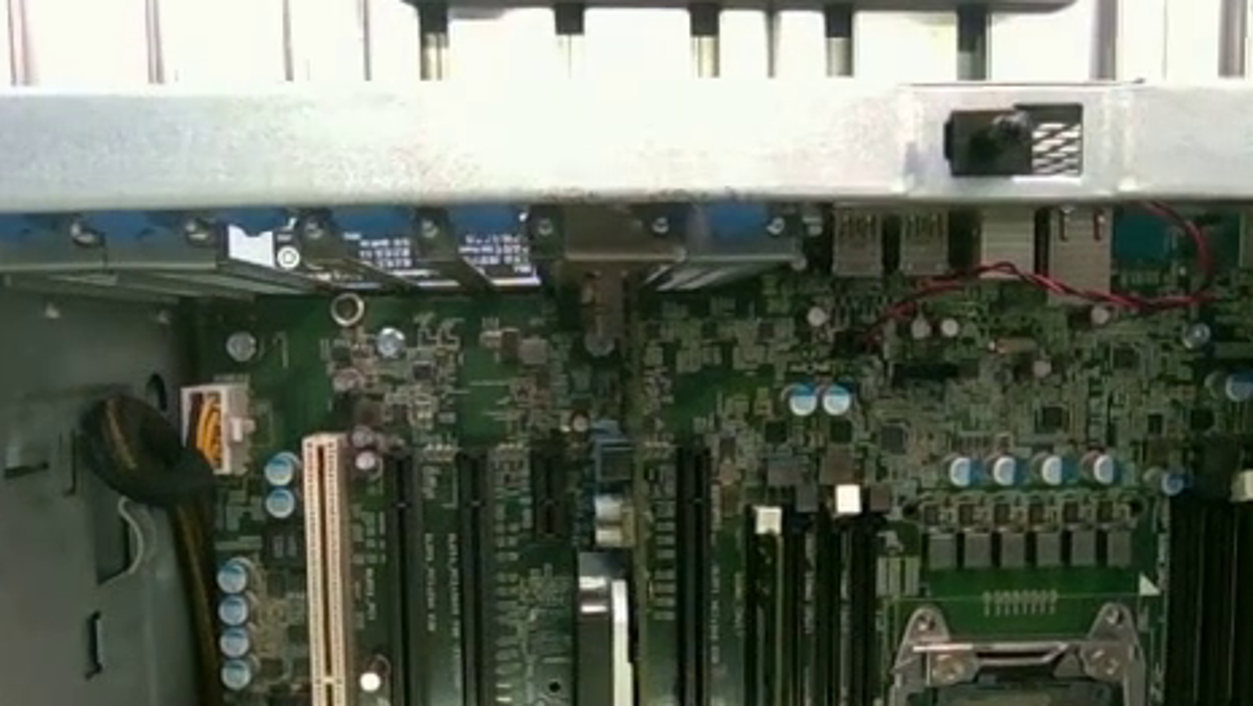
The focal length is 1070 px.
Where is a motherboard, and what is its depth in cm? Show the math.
Pixel: (807, 532)
Edge pixels: (220, 557), (1174, 566)
Size in pixels = √((1174 - 220)² + (566 - 557)²) = 954 px
Real size ≈ 27.6 cm
Distance = focal length × real size / size in pixels = 1070 × 27.6 / 954 = 31.0 cm
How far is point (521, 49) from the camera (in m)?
0.31
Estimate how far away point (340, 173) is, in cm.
14.6
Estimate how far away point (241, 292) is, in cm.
27.6
